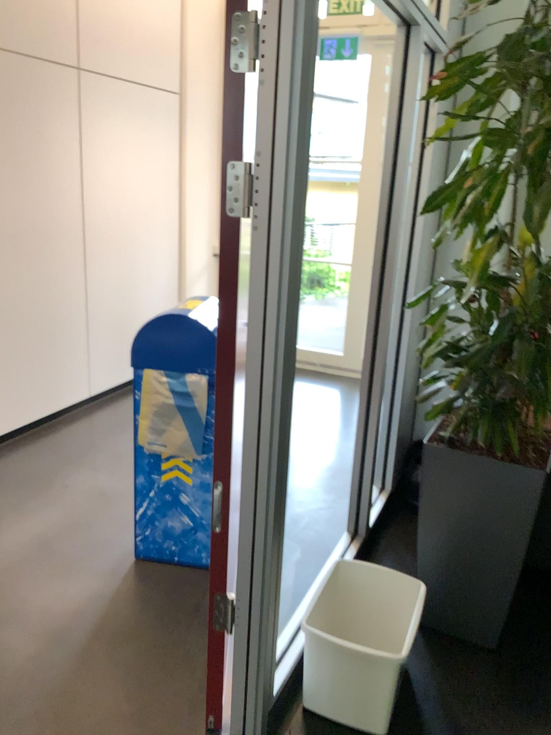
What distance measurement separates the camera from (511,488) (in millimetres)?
1999

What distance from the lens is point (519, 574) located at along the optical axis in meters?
2.63

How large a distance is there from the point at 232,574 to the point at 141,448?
93cm

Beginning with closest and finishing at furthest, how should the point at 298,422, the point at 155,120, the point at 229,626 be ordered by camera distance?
the point at 229,626 → the point at 298,422 → the point at 155,120

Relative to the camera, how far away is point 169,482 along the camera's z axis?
2471 mm

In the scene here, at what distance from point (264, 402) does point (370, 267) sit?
1110 millimetres

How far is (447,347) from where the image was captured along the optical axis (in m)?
2.05

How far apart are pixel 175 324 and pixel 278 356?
3.32ft

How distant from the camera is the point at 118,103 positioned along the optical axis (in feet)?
13.2

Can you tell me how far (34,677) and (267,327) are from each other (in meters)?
1.44

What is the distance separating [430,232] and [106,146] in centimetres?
232

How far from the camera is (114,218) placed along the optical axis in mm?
4172

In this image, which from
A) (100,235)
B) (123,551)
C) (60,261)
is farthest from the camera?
(100,235)

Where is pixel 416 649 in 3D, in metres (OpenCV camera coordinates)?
(0.51, 1.04, 2.21)

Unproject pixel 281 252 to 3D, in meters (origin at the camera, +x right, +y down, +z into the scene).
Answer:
(0.02, -0.24, 1.36)

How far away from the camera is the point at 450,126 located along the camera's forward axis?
2043 mm

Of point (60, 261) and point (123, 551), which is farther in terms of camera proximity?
point (60, 261)

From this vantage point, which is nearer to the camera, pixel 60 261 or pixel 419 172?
pixel 419 172

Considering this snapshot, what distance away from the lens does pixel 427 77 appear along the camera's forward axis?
8.69ft

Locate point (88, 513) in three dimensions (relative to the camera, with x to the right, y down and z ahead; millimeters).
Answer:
(-876, 730, 2914)

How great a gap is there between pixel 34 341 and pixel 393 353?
88.2 inches

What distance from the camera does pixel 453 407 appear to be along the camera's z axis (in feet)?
6.76

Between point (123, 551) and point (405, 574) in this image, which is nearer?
point (405, 574)
